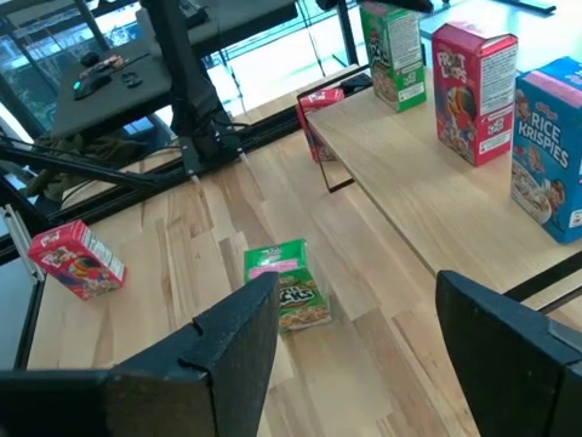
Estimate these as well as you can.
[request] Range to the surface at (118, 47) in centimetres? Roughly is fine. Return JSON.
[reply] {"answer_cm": 147}
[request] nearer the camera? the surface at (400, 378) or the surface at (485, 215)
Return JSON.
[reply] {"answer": "surface at (485, 215)"}
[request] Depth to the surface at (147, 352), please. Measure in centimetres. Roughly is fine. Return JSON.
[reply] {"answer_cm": 7}
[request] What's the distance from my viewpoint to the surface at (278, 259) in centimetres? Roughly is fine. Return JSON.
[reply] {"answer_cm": 42}
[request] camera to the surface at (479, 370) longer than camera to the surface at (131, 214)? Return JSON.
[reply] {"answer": false}
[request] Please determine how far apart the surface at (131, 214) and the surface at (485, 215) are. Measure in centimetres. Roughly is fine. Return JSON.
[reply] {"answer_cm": 68}
